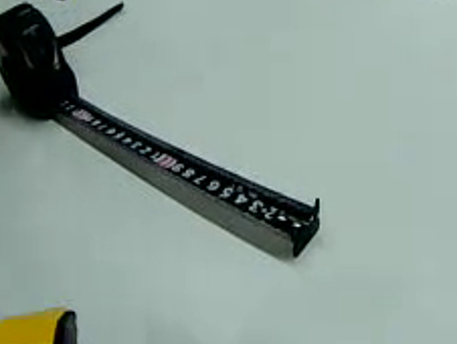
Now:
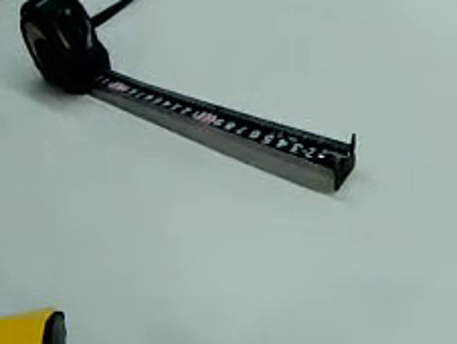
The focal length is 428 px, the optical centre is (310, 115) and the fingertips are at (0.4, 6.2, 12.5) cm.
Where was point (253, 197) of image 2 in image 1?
[212, 253]
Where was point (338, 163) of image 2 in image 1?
[298, 229]
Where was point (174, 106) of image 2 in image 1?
[135, 143]
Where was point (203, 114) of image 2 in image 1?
[162, 156]
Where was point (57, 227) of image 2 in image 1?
[8, 266]
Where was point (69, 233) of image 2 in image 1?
[19, 274]
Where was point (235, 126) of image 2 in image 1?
[194, 174]
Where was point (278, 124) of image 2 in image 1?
[238, 176]
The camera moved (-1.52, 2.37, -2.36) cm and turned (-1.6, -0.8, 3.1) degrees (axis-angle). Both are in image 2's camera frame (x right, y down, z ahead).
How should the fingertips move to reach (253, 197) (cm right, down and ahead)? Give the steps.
Match in image 1: (212, 253)
Lens distortion: too large to triangulate
Depth by eye ≈ 23.6 cm
Right of the camera = (x - centre x) * depth / focal length = (253 - 310) * 23.6 / 428 = -3.1 cm
Down from the camera = (y - centre y) * depth / focal length = (197 - 115) * 23.6 / 428 = 4.5 cm
From the fingertips = (right, down, depth) - fingertips = (-3.1, 4.5, 23.6) - (0.4, 6.2, 12.5) = (-3.5, -1.7, 11.1) cm
Would closing now pinch that exact spot? no
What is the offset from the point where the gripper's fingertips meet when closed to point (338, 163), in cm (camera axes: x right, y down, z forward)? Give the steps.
Match in image 1: (298, 229)
Lens distortion: small
Without the rotation = (298, 229) rotated by (1.6, 0.8, -3.1) degrees = (310, 217)
Shift in y = 217 - 163 = 54 px
Pixels from centre = 217 - 115 = 102 px
Depth = (focal length * move down - pixels from centre * move ahead) / shift = (428 * 2.37 - 102 * (-2.36)) / 54 = (1014.36 - (-240.72)) / 54 = 1255.08 / 54 = 23.2 cm
Right of the camera = (x - centre x) * depth / focal length = (338 - 310) * 23.2 / 428 = 1.5 cm
Down from the camera = (y - centre y) * depth / focal length = (163 - 115) * 23.2 / 428 = 2.6 cm
From the fingertips = (right, down, depth) - fingertips = (1.5, 2.6, 23.2) - (0.4, 6.2, 12.5) = (1.1, -3.6, 10.7) cm
Would closing now pinch that exact spot? no
